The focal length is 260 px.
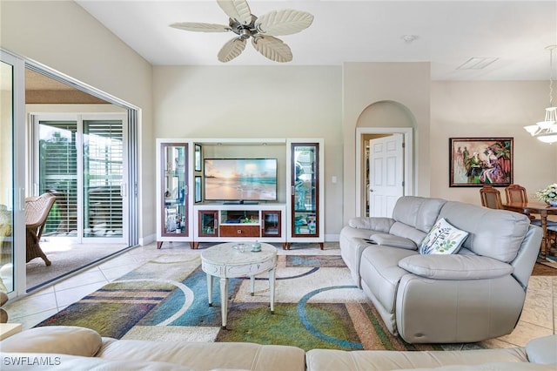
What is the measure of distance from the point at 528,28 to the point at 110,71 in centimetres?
561

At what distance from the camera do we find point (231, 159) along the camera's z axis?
4.41 m

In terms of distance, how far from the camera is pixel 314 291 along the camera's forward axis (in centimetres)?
255

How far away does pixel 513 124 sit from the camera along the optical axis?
5.18 metres

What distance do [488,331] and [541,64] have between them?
5.20m

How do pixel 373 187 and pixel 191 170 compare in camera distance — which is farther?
pixel 373 187

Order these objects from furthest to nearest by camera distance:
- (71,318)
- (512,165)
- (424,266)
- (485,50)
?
1. (512,165)
2. (485,50)
3. (71,318)
4. (424,266)

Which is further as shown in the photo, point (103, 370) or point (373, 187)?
point (373, 187)

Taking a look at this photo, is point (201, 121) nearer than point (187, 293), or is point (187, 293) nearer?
point (187, 293)

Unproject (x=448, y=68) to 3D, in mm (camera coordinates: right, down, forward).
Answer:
(3040, -2091, 4559)

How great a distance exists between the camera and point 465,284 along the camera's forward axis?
5.29 ft

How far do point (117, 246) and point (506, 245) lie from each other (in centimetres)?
486

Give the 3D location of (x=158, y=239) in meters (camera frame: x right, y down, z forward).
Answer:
(-1.92, 0.86, 4.09)

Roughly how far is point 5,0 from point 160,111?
2.42 meters

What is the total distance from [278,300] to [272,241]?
1.76 m

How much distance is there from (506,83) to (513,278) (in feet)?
17.5

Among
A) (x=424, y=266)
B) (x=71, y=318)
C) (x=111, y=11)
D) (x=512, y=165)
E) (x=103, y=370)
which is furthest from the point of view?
(x=512, y=165)

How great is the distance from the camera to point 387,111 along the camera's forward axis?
177 inches

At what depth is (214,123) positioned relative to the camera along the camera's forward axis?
4.57m

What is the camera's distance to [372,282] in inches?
79.0

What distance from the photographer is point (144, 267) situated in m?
3.24

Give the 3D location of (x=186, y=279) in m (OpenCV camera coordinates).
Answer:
(-1.03, 1.05, 2.87)

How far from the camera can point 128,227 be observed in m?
4.22
